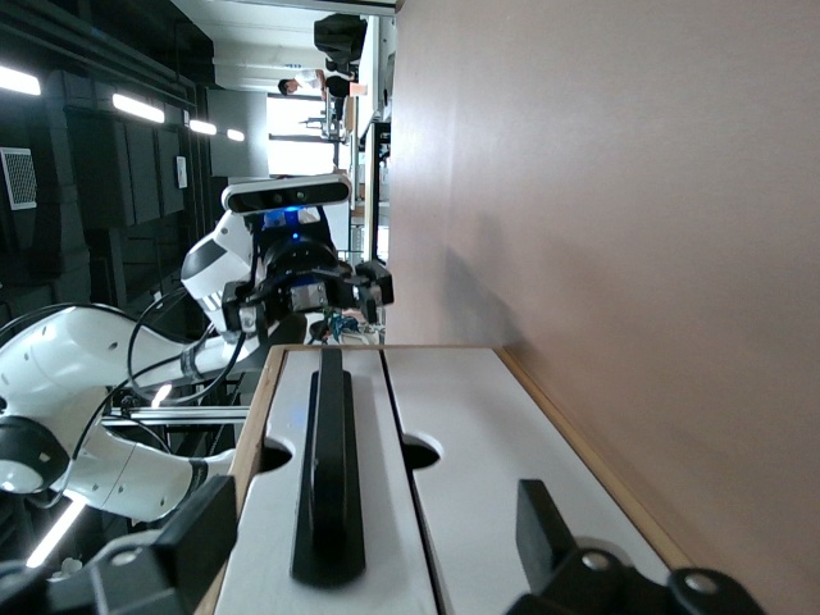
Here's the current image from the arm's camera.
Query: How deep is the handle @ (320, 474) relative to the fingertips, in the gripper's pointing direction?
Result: 5.6 centimetres or so.
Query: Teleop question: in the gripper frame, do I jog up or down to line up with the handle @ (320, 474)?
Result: The gripper should go down.
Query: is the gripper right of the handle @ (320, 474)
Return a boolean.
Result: true
